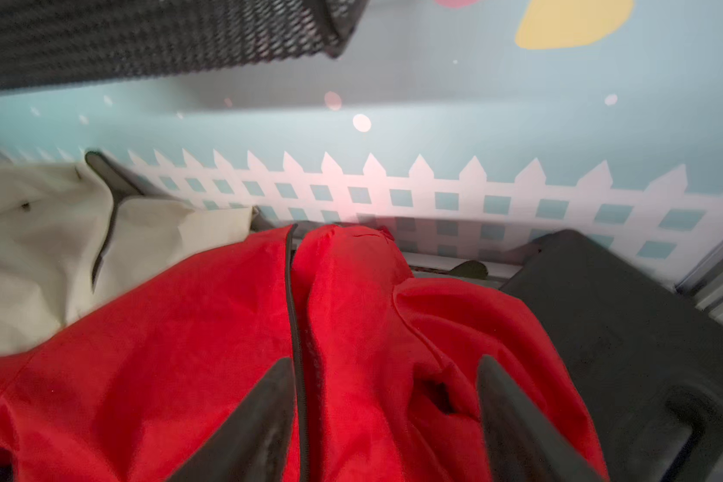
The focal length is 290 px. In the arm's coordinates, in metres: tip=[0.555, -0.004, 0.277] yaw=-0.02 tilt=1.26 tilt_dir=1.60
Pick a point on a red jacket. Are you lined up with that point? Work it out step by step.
Red jacket: pixel (112, 401)
Where the gripper would land if it went straight down: (425, 471)
Gap right in the image ≈ -0.244 m
Gap up in the image ≈ 0.034 m
Image right, in the arm's axes = (cos(yaw), sin(yaw)) = (cos(-0.02), sin(-0.02)) = (1.000, -0.020)
Image up, in the arm's axes = (-sin(yaw), cos(yaw)) = (0.020, 1.000)
Move = gap right * image right + gap up * image up = -0.244 * (1.000, -0.020) + 0.034 * (0.020, 1.000) = (-0.243, 0.039) m
Goal = tip + move = (0.555, -0.004) + (-0.243, 0.039) = (0.312, 0.035) m
Length of the move = sqrt((-0.243)^2 + 0.039^2) = 0.246 m
Lined up (within 0.02 m)? 0.246 >= 0.02, so no
